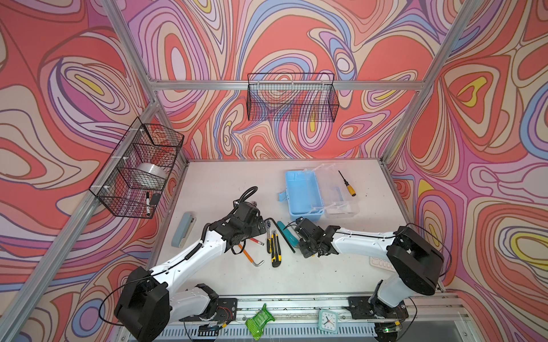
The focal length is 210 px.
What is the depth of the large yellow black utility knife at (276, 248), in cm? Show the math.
Edge pixels: (276, 230), (276, 267)
Physical size ≈ 15.2 cm
Size in the image = 267 - 230 = 37 px
Depth = focal length × physical size / size in the image = 210 × 15.2 / 37 = 86.3 cm
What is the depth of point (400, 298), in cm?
57.8
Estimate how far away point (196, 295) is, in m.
0.597
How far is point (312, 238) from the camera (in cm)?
69.7
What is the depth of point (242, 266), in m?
0.849
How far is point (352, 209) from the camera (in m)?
1.027
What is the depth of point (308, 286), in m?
0.800
